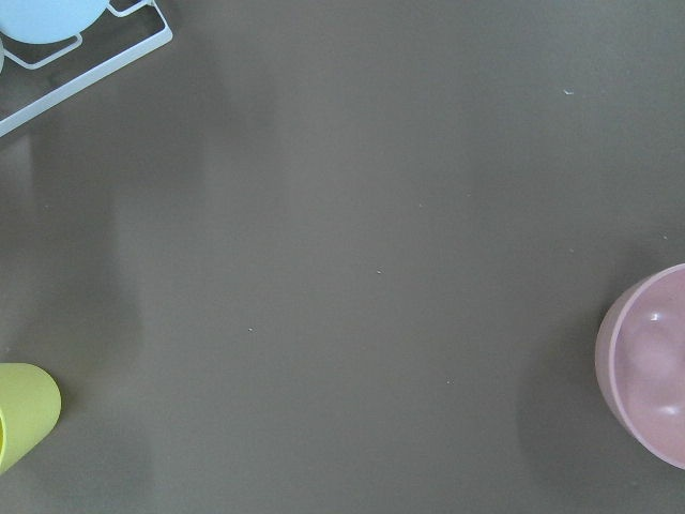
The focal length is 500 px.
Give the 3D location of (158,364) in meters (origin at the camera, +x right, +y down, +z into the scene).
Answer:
(-0.130, 0.074, 0.352)

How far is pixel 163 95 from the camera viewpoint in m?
0.362

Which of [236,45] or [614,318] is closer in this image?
[614,318]

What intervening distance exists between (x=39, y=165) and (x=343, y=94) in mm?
224

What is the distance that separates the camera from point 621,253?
377 millimetres

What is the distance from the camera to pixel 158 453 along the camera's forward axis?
1.143 ft

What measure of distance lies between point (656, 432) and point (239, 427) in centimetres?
29.9

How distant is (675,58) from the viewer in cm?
38.8

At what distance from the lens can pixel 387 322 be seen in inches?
14.29

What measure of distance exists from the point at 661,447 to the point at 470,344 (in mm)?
146

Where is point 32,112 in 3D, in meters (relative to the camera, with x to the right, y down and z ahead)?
(-0.220, -0.104, 0.352)

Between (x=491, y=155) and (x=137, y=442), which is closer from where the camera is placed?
(x=137, y=442)

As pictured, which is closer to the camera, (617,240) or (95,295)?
(95,295)

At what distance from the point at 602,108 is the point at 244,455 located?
37.1 centimetres

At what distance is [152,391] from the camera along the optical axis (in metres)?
0.350

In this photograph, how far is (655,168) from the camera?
382 mm

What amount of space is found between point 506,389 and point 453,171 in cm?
16.5

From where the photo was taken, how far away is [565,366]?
1.213 feet

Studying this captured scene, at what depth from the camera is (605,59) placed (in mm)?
384

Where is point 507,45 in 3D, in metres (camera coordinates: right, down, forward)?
(0.126, -0.164, 0.380)

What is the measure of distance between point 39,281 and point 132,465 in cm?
14.5
